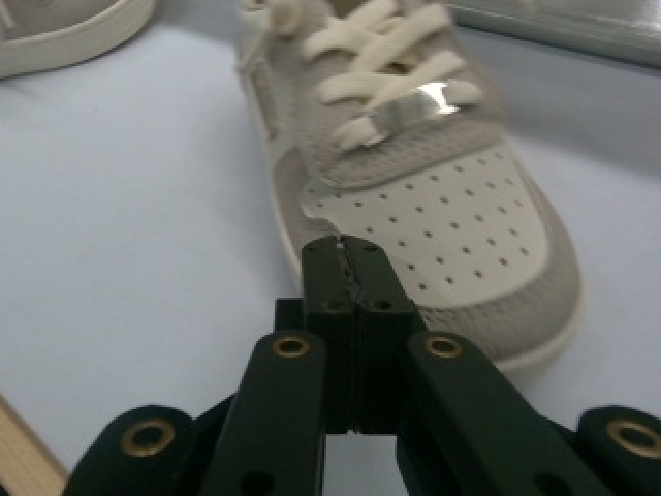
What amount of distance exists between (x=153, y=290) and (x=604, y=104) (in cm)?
18.7

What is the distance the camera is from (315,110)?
0.137 m

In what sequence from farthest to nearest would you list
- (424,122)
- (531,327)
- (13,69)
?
(13,69)
(424,122)
(531,327)

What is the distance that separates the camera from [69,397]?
0.429 feet

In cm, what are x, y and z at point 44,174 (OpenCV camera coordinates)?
(-12.6, -3.2, 18.8)

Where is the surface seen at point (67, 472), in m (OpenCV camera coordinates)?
(-0.073, 0.062, 0.119)

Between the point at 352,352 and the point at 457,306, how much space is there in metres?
0.034

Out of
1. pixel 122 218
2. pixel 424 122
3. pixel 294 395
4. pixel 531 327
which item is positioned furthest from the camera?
pixel 122 218

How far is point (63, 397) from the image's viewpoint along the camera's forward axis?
131mm

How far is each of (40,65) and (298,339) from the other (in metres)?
0.243

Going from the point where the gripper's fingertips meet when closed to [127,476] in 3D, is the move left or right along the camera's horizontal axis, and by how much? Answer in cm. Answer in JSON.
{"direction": "left", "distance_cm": 2.4}

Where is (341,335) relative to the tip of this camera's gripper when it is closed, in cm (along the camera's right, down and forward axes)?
(0.1, 0.9, -3.5)

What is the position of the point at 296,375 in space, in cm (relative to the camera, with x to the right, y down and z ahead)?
(-0.5, 1.8, 6.5)

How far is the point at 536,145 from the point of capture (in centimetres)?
17.5

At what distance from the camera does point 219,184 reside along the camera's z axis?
0.578 feet

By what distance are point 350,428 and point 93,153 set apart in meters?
0.174

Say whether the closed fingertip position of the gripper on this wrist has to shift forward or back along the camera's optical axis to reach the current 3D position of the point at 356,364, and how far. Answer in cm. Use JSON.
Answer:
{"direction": "back", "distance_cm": 3.4}

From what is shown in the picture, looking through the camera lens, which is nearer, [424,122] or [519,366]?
[519,366]

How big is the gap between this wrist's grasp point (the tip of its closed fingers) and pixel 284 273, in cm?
4.1

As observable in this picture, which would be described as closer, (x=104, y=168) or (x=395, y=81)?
(x=395, y=81)

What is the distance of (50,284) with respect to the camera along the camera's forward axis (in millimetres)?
155

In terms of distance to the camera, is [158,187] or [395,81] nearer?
[395,81]

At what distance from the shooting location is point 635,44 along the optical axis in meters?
0.195

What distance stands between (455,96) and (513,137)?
0.197 feet

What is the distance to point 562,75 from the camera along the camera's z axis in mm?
197

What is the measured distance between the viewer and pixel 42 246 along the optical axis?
165 millimetres

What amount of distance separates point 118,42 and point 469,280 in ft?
0.761
